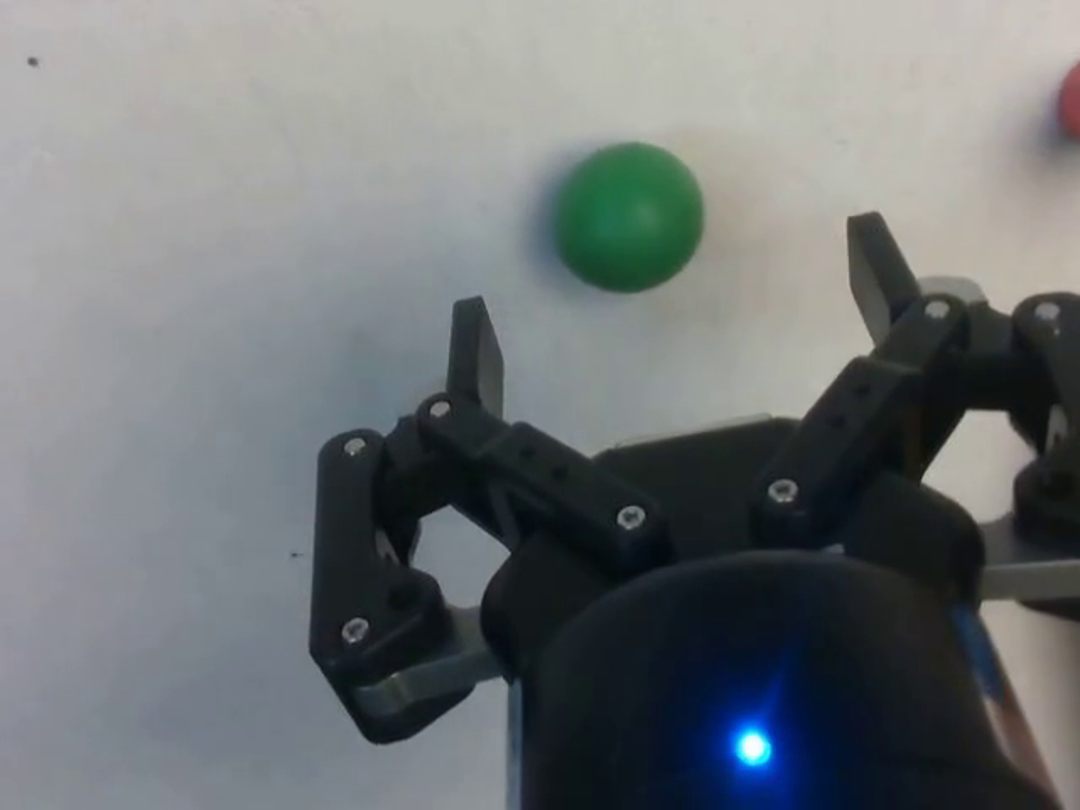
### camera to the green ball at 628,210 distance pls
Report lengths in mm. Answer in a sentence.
The range from the camera to the green ball at 628,210 is 280 millimetres.

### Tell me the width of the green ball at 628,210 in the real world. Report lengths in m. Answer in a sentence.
The green ball at 628,210 has a width of 0.041 metres.

